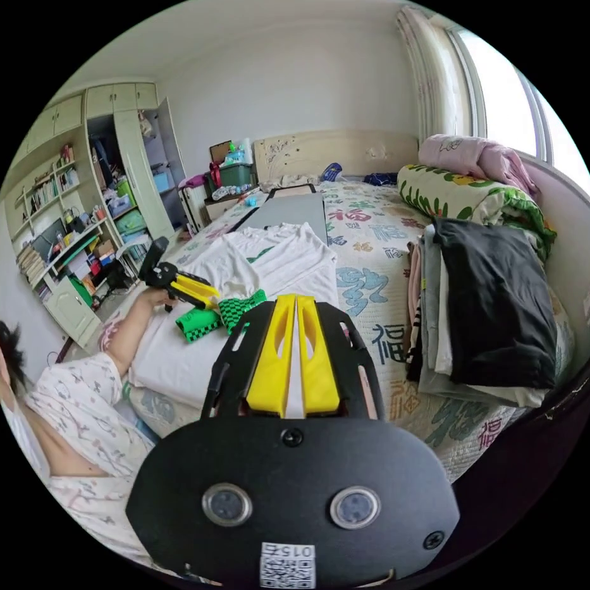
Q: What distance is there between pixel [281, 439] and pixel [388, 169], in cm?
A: 283.3 centimetres.
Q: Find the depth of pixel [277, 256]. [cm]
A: 63.5 centimetres.
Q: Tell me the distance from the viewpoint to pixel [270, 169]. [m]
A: 2.158 metres.
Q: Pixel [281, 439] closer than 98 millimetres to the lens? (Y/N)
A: Y.
